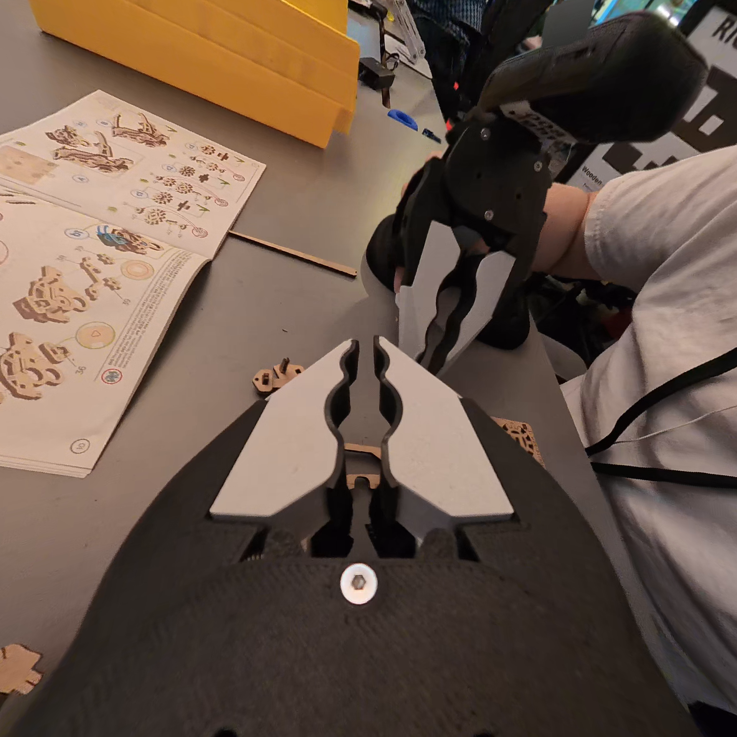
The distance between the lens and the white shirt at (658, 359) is 0.269 m.
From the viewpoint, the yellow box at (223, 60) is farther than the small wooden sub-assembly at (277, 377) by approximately 0.106 m.
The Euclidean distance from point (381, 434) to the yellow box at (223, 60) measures 0.383 m.
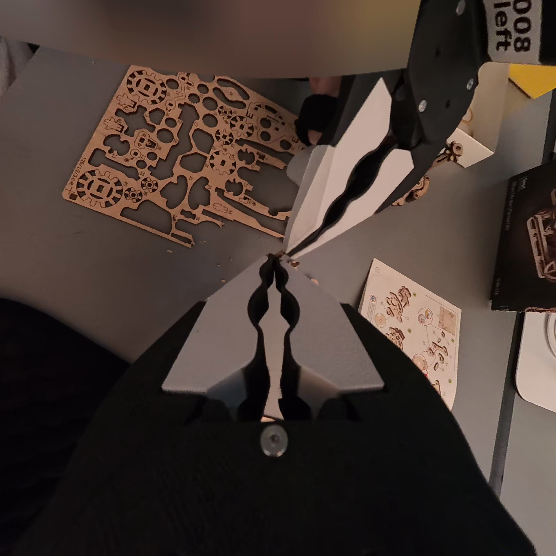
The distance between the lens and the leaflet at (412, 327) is 0.256 m.
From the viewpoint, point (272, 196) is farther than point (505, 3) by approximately 0.116 m.
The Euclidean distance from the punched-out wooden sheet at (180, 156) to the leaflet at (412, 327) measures 0.286 m.
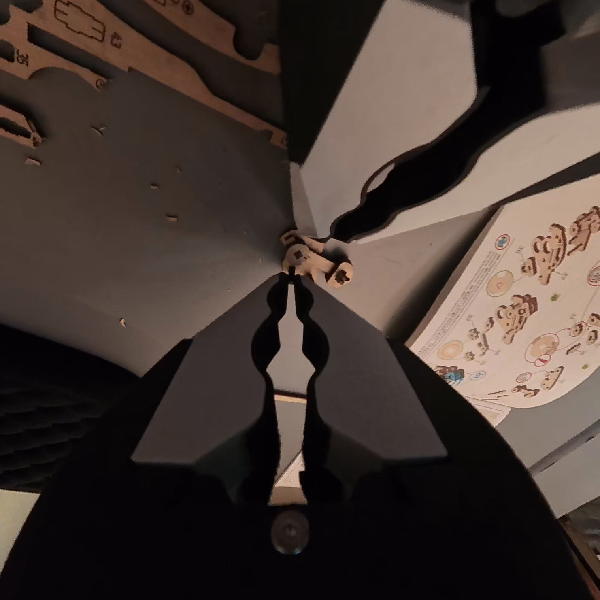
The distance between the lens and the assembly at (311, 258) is 0.154 m.
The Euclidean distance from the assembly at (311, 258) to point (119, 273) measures 0.088 m.
